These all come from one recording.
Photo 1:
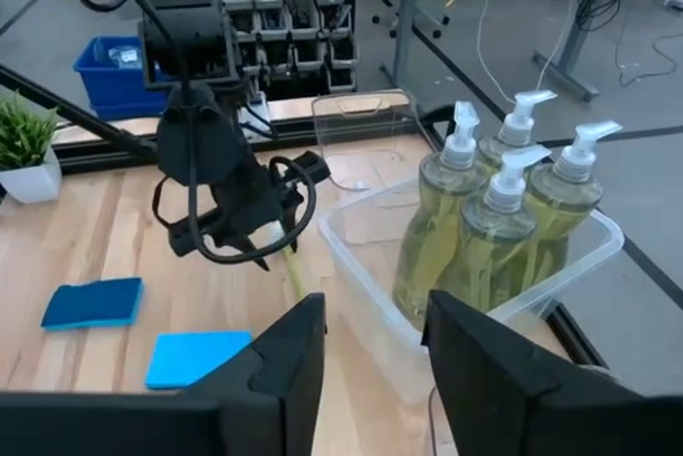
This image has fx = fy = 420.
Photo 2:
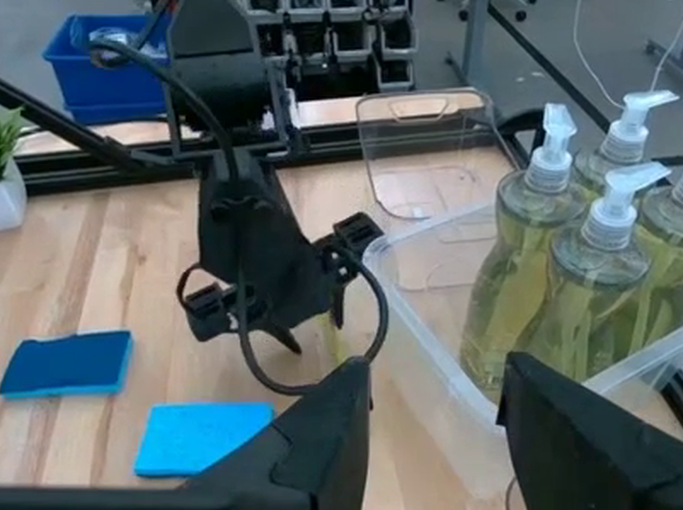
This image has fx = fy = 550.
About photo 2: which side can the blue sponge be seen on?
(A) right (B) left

B

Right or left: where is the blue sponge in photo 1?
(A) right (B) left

B

